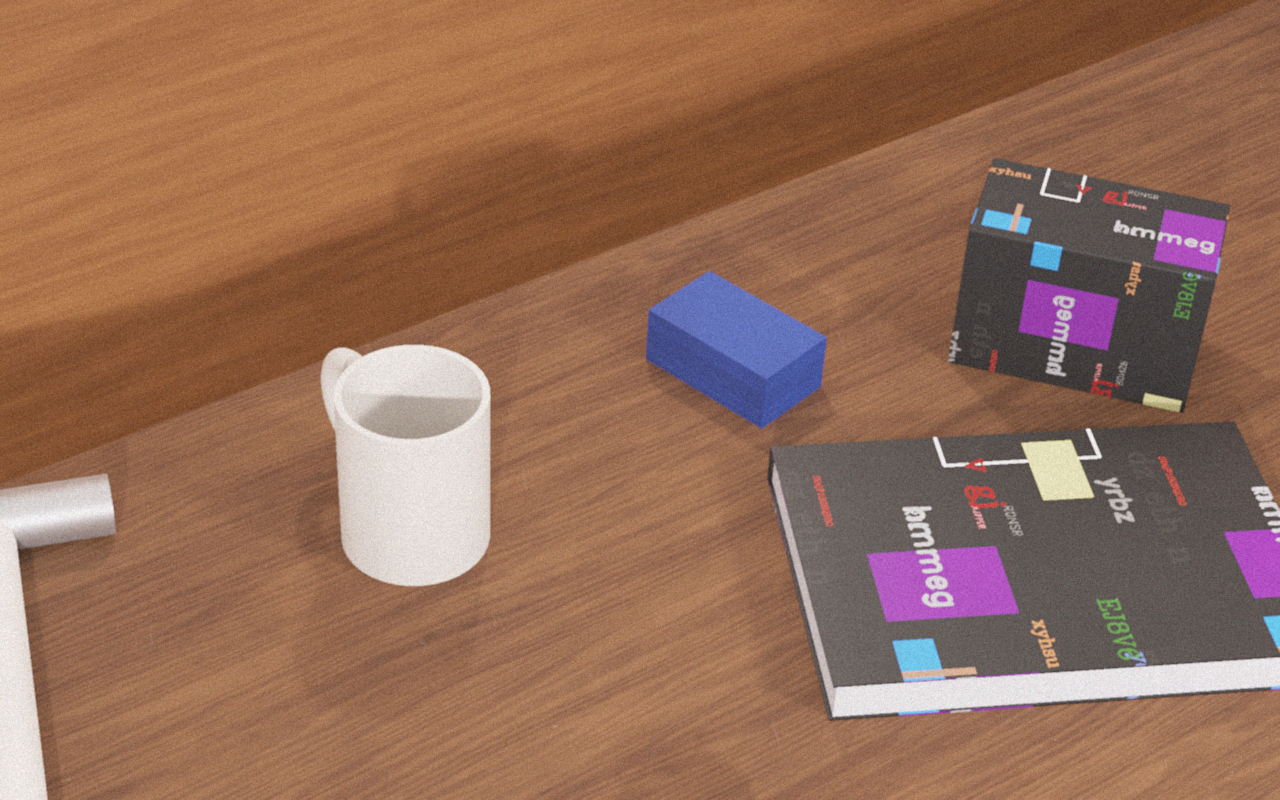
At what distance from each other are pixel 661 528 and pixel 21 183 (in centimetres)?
45.6

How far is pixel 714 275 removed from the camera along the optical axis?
1.16 metres

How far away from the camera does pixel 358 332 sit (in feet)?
4.96

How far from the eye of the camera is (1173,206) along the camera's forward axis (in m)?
1.13

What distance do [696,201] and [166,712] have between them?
76.0 cm

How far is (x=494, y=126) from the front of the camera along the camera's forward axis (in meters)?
1.48

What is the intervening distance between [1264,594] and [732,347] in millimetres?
270

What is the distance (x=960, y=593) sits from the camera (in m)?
1.01

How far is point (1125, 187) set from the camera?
1.14 metres

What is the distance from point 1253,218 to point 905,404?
0.26 metres

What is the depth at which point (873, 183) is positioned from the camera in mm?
1282

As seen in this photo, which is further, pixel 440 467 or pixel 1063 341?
pixel 1063 341

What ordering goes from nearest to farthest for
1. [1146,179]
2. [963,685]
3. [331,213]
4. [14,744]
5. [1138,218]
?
[14,744] < [963,685] < [1138,218] < [1146,179] < [331,213]

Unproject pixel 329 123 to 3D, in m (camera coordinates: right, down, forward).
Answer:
(-0.185, -0.165, 1.402)

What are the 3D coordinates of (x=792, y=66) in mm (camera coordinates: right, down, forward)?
(105, -229, 1619)

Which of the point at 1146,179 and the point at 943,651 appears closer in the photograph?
the point at 943,651

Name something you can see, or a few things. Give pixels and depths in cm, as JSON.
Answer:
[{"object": "mug", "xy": [410, 483], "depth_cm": 99.0}, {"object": "box", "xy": [1087, 284], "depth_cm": 111.1}]

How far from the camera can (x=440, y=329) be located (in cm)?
116.8
